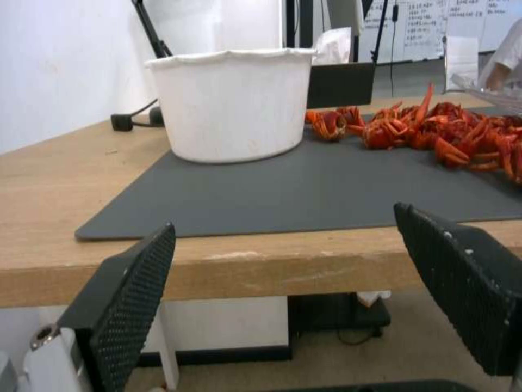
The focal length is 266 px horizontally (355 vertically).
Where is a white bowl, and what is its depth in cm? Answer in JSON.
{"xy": [231, 103], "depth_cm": 27.7}
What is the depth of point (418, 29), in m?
2.313
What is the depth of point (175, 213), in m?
0.207
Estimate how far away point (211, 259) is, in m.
0.156
